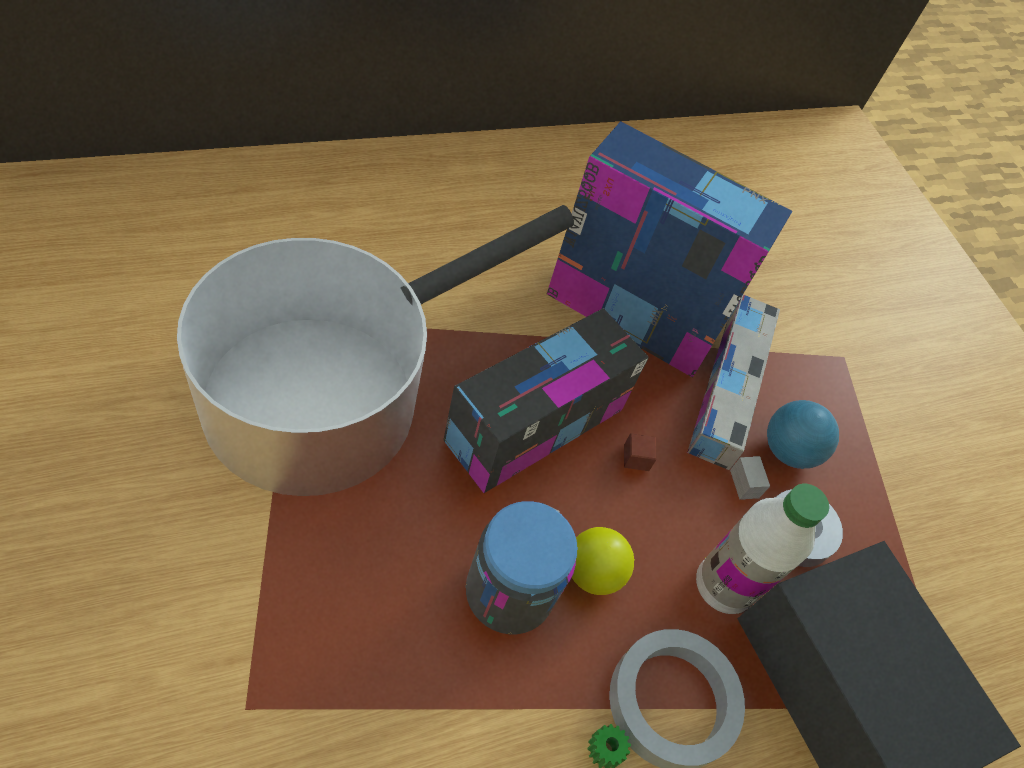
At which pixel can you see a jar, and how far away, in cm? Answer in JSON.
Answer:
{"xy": [521, 567], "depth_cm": 63.4}

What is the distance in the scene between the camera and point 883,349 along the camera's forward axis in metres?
0.96

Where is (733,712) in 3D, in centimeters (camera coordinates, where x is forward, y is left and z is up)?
(68.3, -17.6, -26.1)

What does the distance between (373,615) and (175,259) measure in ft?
1.39

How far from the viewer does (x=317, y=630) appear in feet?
2.26

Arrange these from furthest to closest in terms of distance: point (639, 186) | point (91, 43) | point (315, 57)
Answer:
1. point (315, 57)
2. point (91, 43)
3. point (639, 186)

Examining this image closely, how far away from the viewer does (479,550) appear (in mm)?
656

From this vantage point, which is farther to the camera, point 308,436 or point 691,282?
point 691,282

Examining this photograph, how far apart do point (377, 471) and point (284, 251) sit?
0.699ft

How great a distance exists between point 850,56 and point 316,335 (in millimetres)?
798

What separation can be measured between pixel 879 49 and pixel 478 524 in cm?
85.2

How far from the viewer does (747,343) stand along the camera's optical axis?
2.890ft

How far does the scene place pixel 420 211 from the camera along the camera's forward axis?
3.156 ft

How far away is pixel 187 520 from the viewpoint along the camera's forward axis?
0.72 metres

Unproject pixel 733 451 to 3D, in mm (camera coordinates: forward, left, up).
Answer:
(812, -209, -64)

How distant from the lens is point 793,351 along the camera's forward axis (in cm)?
93.8

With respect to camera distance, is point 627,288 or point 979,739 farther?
point 627,288

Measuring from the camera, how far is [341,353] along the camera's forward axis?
83.4 centimetres

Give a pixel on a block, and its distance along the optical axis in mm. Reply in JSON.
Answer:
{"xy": [639, 452], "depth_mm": 803}
